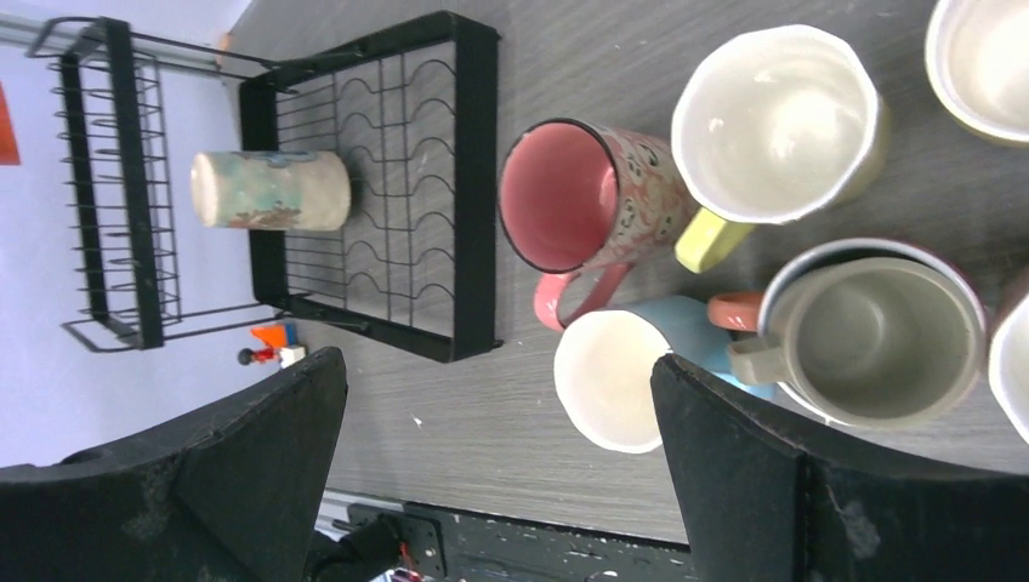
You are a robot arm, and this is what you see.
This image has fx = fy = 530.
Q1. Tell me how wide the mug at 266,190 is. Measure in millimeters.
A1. 80 mm

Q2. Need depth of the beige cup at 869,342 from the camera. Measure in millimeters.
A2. 238 mm

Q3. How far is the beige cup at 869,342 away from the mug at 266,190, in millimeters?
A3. 519 mm

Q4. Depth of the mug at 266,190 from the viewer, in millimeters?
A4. 529 mm

